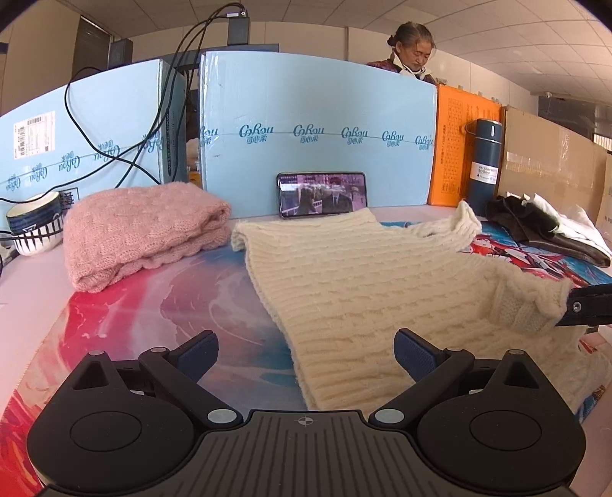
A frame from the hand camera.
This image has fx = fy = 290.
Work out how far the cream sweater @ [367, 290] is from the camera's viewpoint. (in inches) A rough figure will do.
9
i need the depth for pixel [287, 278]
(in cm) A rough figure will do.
25
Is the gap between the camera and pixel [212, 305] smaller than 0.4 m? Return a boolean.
True
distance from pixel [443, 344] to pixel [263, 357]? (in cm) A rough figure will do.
12
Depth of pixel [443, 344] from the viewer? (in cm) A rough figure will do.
17
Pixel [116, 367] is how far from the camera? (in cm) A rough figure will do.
8
